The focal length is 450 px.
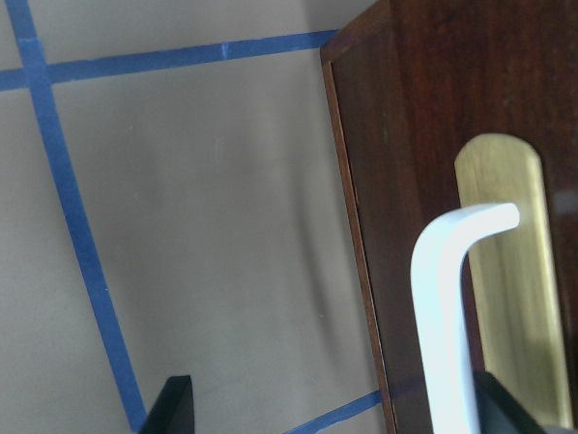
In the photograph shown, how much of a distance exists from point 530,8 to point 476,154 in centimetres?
4.6

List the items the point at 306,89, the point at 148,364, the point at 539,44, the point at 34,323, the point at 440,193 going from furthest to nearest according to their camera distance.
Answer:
the point at 306,89
the point at 148,364
the point at 34,323
the point at 440,193
the point at 539,44

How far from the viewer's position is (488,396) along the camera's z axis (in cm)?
12.7

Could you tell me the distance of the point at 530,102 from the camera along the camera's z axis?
136 millimetres

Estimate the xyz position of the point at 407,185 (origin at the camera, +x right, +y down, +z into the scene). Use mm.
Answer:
(59, -16, 224)

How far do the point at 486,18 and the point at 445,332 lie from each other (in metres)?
0.102

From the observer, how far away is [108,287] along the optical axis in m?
0.240

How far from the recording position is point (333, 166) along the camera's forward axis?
0.288m

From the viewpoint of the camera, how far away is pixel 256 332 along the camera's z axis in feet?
0.887

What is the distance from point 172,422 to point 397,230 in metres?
0.159

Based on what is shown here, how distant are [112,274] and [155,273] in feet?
0.072

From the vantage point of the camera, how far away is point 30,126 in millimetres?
225

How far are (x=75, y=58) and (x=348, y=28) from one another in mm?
145

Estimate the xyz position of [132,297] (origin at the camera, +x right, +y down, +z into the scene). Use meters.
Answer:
(-0.085, 0.044, 0.244)

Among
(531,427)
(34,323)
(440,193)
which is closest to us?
(531,427)

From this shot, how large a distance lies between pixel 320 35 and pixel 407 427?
0.252 m

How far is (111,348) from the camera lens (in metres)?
0.241

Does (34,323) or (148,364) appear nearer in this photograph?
(34,323)

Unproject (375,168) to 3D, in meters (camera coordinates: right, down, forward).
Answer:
(0.048, -0.027, 0.249)

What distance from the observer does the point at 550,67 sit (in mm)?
129

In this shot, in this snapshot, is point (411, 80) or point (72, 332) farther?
point (72, 332)

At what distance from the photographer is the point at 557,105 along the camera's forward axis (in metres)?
0.128
